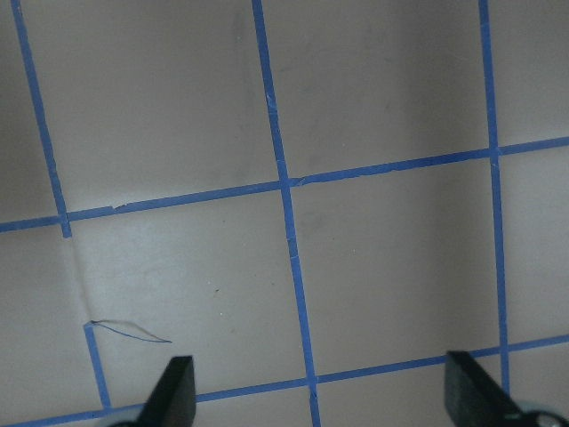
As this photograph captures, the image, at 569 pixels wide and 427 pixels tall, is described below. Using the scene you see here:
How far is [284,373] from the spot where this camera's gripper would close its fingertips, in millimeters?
362

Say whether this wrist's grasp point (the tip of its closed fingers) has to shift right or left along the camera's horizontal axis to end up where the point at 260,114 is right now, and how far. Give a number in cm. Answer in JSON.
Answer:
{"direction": "left", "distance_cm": 4.0}

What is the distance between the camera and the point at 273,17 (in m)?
0.431

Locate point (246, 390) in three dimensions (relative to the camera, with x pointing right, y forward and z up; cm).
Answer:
(-4.8, 49.8, -21.4)

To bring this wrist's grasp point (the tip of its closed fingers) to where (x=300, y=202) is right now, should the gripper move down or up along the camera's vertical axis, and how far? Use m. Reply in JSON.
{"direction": "up", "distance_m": 0.070}

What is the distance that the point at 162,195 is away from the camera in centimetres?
45.6

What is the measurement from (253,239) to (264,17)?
9.34 inches

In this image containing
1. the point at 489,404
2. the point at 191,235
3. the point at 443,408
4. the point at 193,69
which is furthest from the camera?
the point at 443,408

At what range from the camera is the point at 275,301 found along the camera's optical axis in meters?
0.481

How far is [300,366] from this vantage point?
1.625 ft

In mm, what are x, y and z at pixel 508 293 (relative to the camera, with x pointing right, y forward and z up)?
(264, 491, -95)

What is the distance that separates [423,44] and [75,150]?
390 millimetres

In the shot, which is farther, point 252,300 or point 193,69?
point 252,300

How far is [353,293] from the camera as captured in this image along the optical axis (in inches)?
19.03

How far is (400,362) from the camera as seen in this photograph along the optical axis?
1.641 feet

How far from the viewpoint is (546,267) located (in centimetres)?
48.8

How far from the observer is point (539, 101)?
0.456 metres

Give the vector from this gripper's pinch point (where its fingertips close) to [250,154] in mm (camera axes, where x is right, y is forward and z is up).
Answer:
(-51, 292, 122)

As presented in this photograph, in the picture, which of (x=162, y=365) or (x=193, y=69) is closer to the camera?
(x=193, y=69)

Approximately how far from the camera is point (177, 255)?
467mm

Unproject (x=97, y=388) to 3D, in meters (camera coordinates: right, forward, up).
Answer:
(-0.224, 0.489, -0.207)

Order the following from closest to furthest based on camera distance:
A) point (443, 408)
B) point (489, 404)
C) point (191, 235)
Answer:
1. point (489, 404)
2. point (191, 235)
3. point (443, 408)

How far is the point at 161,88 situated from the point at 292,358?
0.340 metres

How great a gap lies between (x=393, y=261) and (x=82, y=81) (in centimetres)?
39.2

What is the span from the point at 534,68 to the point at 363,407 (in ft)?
1.442

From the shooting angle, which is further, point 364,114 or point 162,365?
point 162,365

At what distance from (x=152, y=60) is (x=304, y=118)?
170 millimetres
